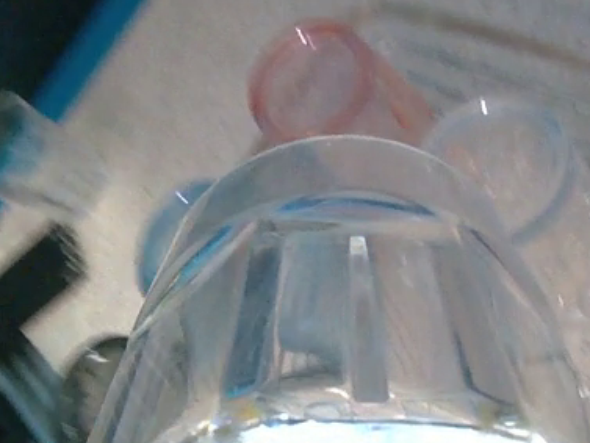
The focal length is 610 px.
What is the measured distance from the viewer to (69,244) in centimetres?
55.6

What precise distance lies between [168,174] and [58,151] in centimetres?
9.2

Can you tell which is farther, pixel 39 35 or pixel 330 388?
pixel 39 35

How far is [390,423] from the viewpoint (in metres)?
0.07

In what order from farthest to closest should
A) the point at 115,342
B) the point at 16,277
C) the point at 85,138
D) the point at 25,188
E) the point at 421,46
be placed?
the point at 85,138 > the point at 16,277 > the point at 25,188 > the point at 421,46 > the point at 115,342

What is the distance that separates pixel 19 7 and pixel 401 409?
2.212ft

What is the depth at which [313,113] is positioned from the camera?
27.0 cm

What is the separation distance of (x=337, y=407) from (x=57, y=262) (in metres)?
0.52

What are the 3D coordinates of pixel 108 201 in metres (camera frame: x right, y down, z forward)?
(-0.165, -0.017, 0.564)

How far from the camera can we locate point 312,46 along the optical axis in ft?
0.91

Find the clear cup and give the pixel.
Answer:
(362,409)

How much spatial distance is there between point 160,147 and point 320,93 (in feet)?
1.02

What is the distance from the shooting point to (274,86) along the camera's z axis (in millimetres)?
285

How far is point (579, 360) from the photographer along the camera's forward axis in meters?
0.33

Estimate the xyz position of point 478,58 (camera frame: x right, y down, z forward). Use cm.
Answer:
(12.8, -11.4, 42.9)

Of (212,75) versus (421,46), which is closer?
(421,46)

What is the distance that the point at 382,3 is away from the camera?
1.602 ft

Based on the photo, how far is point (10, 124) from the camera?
1.751 feet
